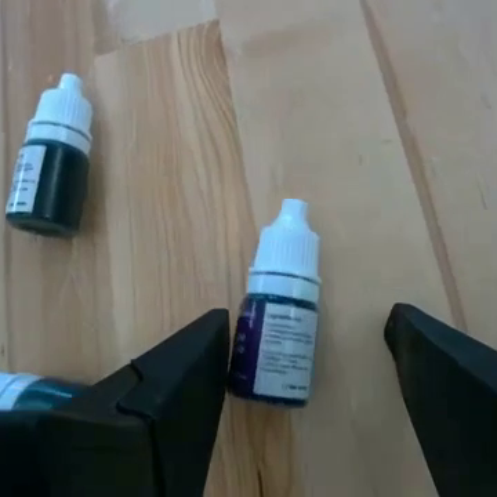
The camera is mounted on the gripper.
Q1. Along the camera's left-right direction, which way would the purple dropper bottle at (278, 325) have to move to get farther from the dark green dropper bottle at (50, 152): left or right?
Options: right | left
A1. right

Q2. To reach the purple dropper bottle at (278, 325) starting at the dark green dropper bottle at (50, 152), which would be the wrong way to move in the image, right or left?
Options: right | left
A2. left

